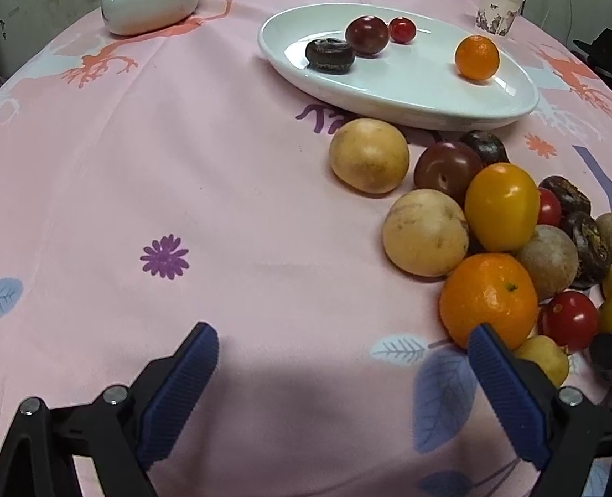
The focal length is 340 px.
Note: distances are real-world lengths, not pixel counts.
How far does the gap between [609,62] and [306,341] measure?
1.439 meters

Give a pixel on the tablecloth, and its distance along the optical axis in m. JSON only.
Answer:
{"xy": [176, 157], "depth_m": 0.197}

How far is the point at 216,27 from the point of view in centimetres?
31.9

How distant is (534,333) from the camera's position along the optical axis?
0.444ft

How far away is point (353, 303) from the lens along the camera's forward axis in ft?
0.489

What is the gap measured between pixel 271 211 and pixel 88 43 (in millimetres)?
398

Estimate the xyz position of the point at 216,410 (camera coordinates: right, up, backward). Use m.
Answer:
(-0.036, -0.063, -0.119)

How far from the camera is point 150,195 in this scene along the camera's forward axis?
17.9cm

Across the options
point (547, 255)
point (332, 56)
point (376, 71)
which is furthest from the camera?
point (376, 71)

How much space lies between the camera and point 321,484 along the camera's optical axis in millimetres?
103

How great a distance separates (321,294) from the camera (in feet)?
0.496

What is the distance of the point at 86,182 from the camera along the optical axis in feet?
0.592

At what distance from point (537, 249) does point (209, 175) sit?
0.179m

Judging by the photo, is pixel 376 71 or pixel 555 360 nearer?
pixel 555 360

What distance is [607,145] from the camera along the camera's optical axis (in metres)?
0.246

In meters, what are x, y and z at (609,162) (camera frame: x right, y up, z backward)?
(0.301, 0.083, -0.230)

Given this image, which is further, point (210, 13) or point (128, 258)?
point (210, 13)

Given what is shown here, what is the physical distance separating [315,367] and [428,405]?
0.049 m
